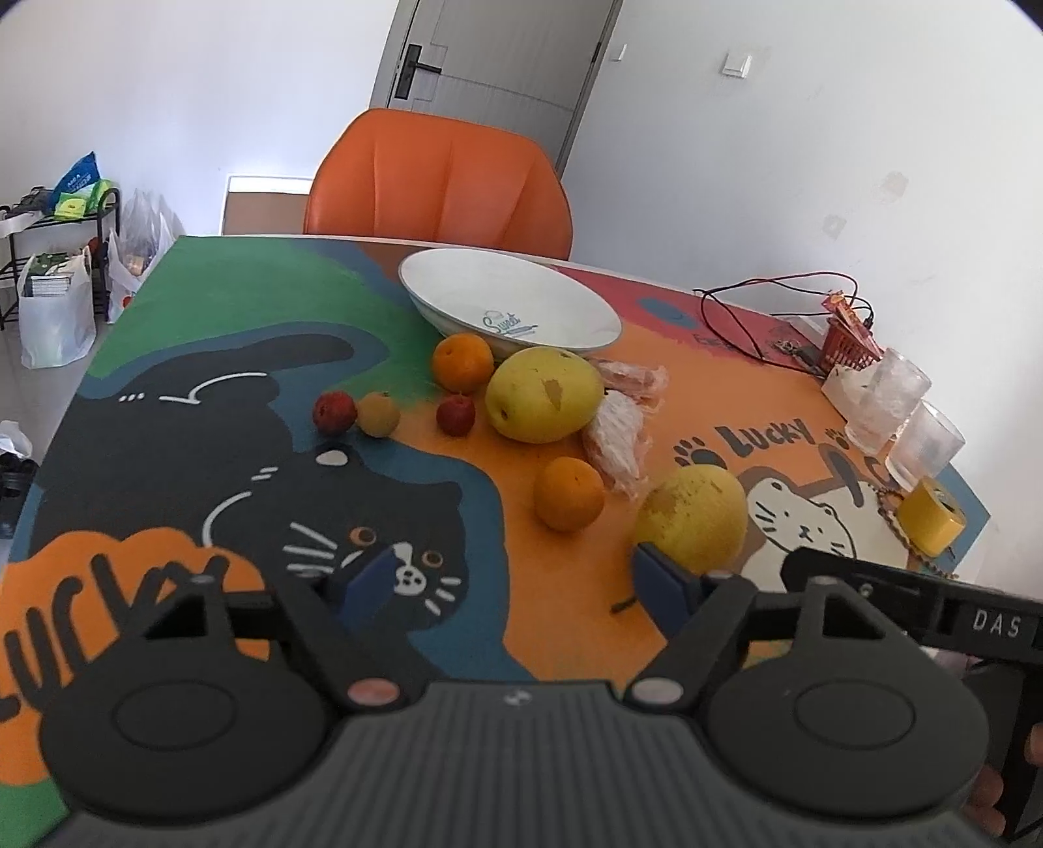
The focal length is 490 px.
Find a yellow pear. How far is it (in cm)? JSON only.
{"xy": [545, 393], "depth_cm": 27.5}
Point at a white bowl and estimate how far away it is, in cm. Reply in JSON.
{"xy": [505, 299], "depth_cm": 46.5}
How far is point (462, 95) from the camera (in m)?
1.558
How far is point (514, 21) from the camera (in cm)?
139.1
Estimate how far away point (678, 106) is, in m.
1.259
